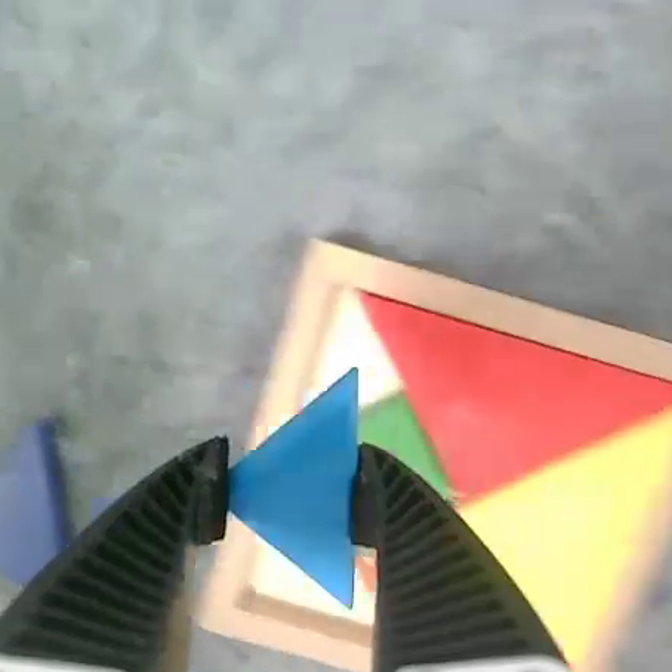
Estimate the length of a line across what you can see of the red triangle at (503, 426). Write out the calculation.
Actual span ≈ 4.9 cm
Edge pixels: (483, 495), (528, 342)
Span in pixels = √((528 − 483)² + (495 − 342)²) = 159 px
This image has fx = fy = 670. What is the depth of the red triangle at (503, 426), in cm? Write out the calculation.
Distance from the camera = focal length × actual span ÷ span in pixels = 670 × 4.9 ÷ 159 = 20.6 cm
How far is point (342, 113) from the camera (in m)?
0.199
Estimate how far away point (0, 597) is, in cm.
23.5
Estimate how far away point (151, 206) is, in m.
0.209
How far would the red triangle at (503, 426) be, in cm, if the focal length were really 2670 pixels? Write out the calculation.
Distance from the camera = focal length × actual span ÷ span in pixels = 2670 × 4.9 ÷ 159 = 82.3 cm
